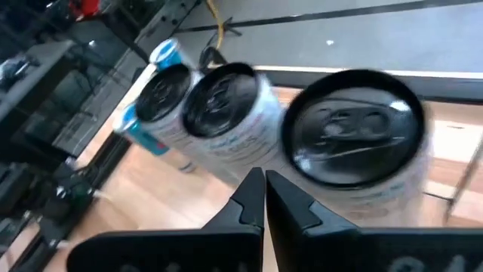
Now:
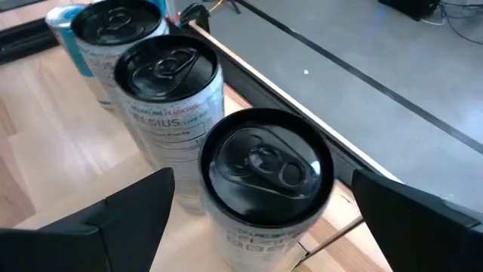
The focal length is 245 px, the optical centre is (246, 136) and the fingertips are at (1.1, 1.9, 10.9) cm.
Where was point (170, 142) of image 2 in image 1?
[257, 159]
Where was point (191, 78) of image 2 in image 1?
[242, 96]
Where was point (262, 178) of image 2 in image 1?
[348, 142]
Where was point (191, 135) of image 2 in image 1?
[270, 144]
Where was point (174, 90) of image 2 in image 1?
[235, 113]
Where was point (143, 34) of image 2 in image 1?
[184, 89]
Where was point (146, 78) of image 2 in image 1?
[207, 119]
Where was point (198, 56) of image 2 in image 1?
[238, 76]
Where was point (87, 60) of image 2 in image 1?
[158, 136]
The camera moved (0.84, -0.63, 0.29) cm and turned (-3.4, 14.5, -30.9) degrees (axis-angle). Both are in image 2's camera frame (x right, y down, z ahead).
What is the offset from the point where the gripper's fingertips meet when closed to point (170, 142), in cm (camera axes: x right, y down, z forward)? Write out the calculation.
Match in image 1: (257, 159)
Lens distortion: small
Corrected for the turn = (257, 159) rotated by (3.4, -14.5, 30.9) degrees = (187, 131)
Disparity in x = 187 - 170 = 17 px
Pixels from centre = 187 - 246 = -59 px
Depth = (focal length * move right - pixels from centre * move ahead) / disparity = (245 * 0.84 - (-59) * 0.29) / 17 = (205.8 - (-17.11)) / 17 = 222.91 / 17 = 13.1 cm
Right of the camera = (x - centre x) * depth / focal length = (170 - 246) * 13.1 / 245 = -4.1 cm
Down from the camera = (y - centre y) * depth / focal length = (142 - 136) * 13.1 / 245 = 0.3 cm
Offset = (right, down, depth) - fingertips = (-4.1, 0.3, 13.1) - (1.1, 1.9, 10.9) = (-5.2, -1.6, 2.2) cm
Between the fingers? no
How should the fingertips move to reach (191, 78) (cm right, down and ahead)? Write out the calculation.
Match in image 1: (242, 96)
Lens distortion: small
Corrected for the turn = (242, 96) rotated by (3.4, -14.5, 30.9) degrees = (207, 67)
Disparity in x = 207 - 191 = 16 px
Pixels from centre = 207 - 246 = -39 px
Depth = (focal length * move right - pixels from centre * move ahead) / disparity = (245 * 0.84 - (-39) * 0.29) / 16 = (205.8 - (-11.31)) / 16 = 217.11 / 16 = 13.6 cm
Right of the camera = (x - centre x) * depth / focal length = (191 - 246) * 13.6 / 245 = -3.1 cm
Down from the camera = (y - centre y) * depth / focal length = (78 - 136) * 13.6 / 245 = -3.2 cm
Offset = (right, down, depth) - fingertips = (-3.1, -3.2, 13.6) - (1.1, 1.9, 10.9) = (-4.2, -5.1, 2.7) cm
Between the fingers? no
